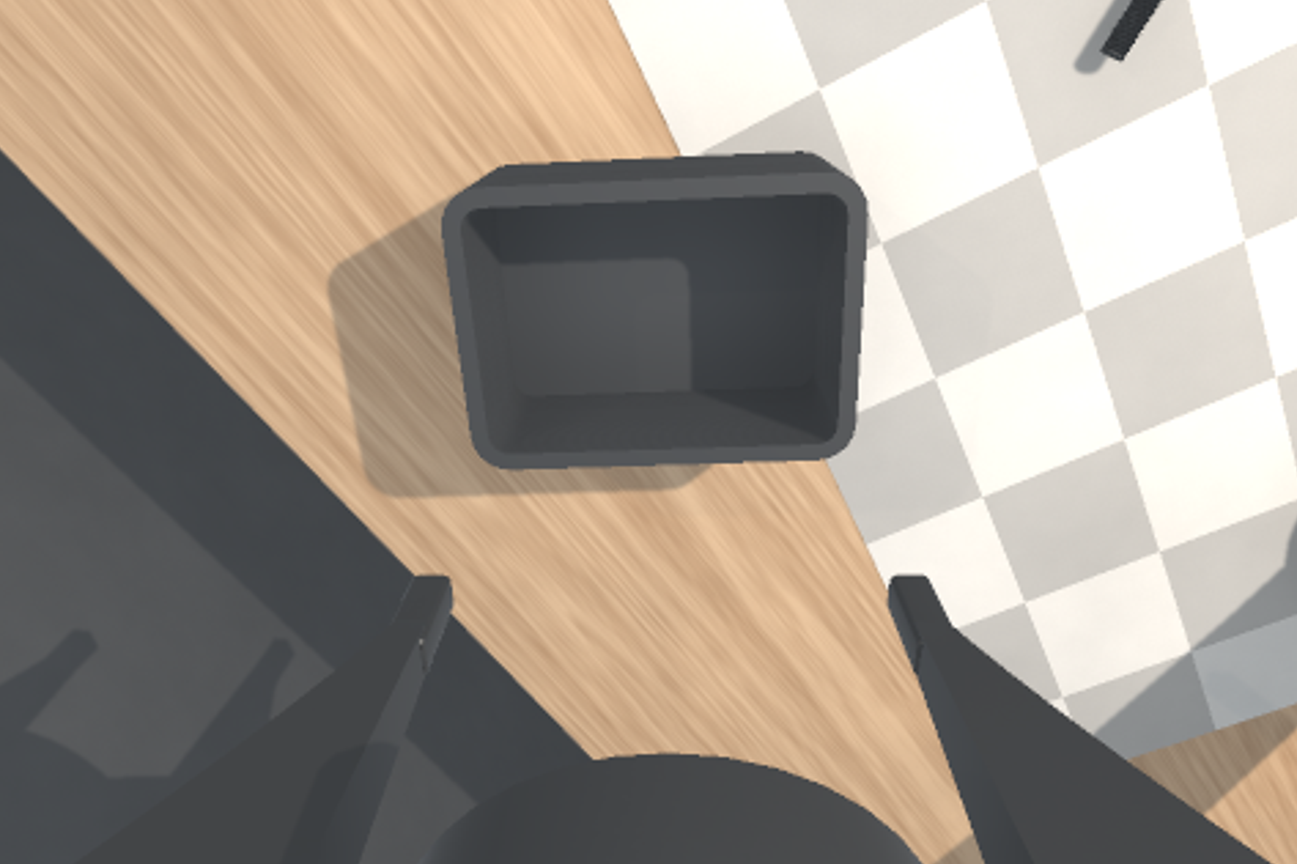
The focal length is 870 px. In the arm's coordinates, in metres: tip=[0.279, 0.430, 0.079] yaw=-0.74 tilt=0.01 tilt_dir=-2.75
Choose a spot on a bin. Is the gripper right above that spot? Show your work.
Bin: pixel (659, 311)
Where the gripper would land: (669, 362)
Gap right in the picture ≈ -0.004 m
Gap up in the picture ≈ 0.019 m
Picture right, in the arm's axes = (cos(yaw), sin(yaw)) = (cos(-0.74), sin(-0.74)) = (0.738, -0.674)
Picture up, in the arm's axes = (-sin(yaw), cos(yaw)) = (0.674, 0.738)
Move = gap right × picture right + gap up × picture up = -0.004 × (0.738, -0.674) + 0.019 × (0.674, 0.738) = (0.010, 0.017) m
Target = tip + move = (0.279, 0.430) + (0.010, 0.017) = (0.289, 0.447) m
Length of the move = √(0.010² + 0.017²) = 0.01972 m
Lined up (within 0.02 m)? 0.01972 < 0.02, so yes
